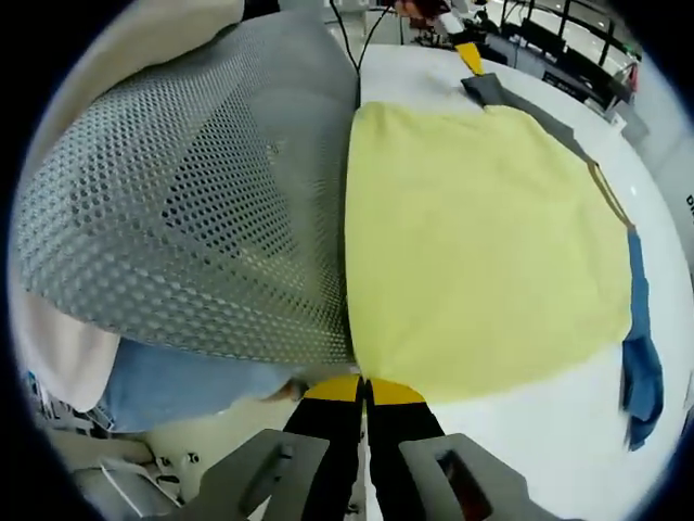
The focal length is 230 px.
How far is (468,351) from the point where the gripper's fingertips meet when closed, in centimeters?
6.0

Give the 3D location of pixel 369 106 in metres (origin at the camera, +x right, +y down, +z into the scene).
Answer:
(0.011, -0.198, 0.225)

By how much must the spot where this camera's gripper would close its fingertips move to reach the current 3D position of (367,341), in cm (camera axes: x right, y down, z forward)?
(-0.7, -1.1, 1.6)

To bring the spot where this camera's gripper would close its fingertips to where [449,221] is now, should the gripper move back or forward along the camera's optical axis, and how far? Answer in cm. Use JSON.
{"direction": "forward", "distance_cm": 3.6}

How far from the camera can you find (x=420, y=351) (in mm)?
139

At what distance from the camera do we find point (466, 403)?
0.119m

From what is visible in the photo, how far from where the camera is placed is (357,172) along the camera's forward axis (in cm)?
18.9

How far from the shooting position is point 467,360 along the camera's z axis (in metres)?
0.130

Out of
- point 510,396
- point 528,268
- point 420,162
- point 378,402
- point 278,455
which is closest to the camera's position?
point 278,455

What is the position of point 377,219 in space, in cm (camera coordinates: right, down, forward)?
(1.4, -3.9, 17.2)

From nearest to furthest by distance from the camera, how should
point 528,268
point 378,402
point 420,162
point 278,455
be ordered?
point 278,455
point 378,402
point 528,268
point 420,162

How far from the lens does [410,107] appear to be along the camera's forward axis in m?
0.225

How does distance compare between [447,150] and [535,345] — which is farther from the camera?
[447,150]

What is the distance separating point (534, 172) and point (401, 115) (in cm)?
16.3

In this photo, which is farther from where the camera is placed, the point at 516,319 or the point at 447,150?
the point at 447,150

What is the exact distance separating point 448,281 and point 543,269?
89 mm

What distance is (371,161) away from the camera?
191 mm

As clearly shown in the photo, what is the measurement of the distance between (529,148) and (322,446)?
0.340 meters

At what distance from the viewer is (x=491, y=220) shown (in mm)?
161

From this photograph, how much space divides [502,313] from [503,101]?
1.140 feet

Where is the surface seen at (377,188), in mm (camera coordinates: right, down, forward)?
(15, -69, 181)

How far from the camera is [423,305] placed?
14.8 cm

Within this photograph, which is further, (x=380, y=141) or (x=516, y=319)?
(x=380, y=141)

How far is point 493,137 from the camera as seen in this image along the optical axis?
20.4 cm

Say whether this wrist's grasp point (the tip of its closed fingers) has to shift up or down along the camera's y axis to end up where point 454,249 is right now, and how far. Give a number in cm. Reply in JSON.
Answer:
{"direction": "up", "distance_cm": 7.2}

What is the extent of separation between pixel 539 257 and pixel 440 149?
136mm
